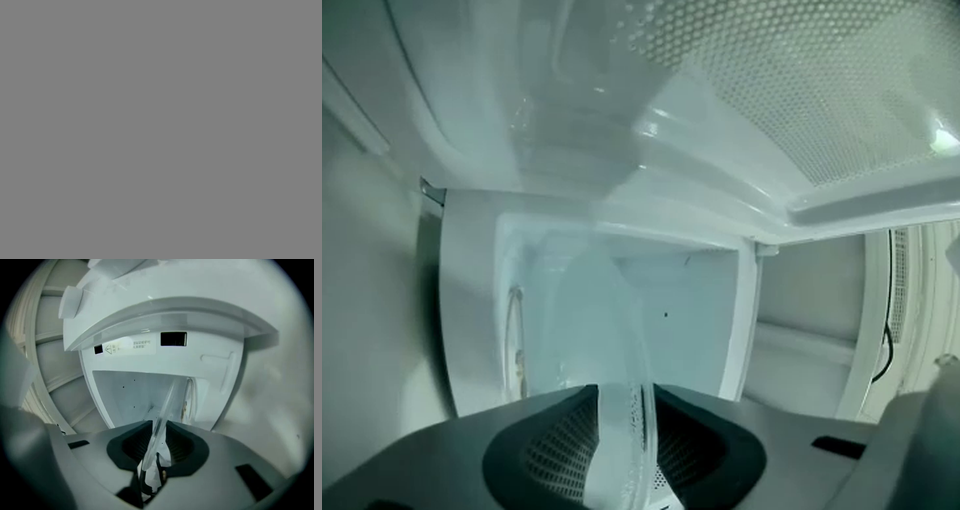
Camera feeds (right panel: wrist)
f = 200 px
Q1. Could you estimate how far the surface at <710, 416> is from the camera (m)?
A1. roughly 0.056 metres

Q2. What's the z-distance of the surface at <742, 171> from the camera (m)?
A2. roughly 0.085 metres

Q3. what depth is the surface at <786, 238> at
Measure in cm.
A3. roughly 13.8 centimetres

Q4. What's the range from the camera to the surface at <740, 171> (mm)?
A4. roughly 85 millimetres

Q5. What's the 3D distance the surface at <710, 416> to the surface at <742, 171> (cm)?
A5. roughly 10.1 centimetres

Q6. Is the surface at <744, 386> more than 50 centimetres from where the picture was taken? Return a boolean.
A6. false

